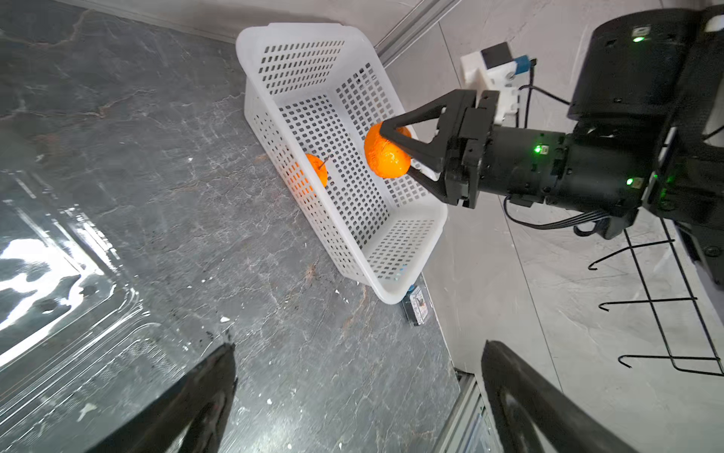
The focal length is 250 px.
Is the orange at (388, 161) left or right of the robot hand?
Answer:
Right
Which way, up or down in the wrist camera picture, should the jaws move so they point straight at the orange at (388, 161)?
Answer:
Up
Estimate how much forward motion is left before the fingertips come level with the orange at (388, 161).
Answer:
182 millimetres
